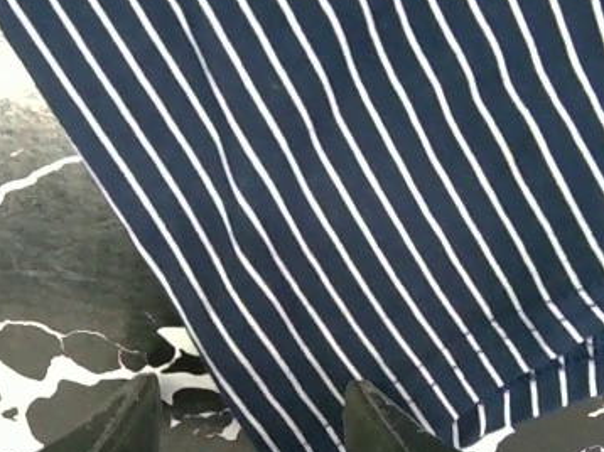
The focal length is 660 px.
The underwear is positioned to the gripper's right.
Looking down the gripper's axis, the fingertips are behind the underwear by 30 mm.
